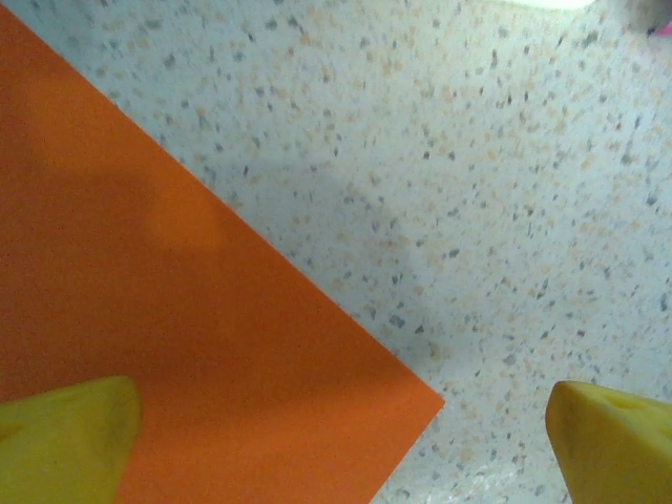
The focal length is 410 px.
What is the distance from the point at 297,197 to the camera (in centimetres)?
12.2

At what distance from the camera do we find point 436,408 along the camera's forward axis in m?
0.127

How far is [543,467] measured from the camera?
0.432 feet

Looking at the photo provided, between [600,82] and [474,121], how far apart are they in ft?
0.169

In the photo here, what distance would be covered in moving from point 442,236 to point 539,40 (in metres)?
0.077

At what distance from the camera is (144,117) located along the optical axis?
11.6 cm

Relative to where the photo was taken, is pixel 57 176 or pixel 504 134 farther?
pixel 504 134

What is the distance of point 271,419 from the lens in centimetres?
11.8

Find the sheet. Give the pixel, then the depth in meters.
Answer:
(156, 316), 0.114 meters

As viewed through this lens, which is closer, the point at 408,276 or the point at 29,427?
the point at 29,427

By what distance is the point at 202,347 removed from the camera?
115 mm

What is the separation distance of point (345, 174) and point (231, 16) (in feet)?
0.192

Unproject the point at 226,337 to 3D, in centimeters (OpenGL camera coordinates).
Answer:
(-3.1, -2.5, -11.7)

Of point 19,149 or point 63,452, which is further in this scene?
point 19,149

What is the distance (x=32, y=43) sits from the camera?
11.1cm

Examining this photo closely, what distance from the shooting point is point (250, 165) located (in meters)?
0.120

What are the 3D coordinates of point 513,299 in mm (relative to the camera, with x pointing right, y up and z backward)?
(58, -16, -133)

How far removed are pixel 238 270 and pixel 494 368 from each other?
8.6cm
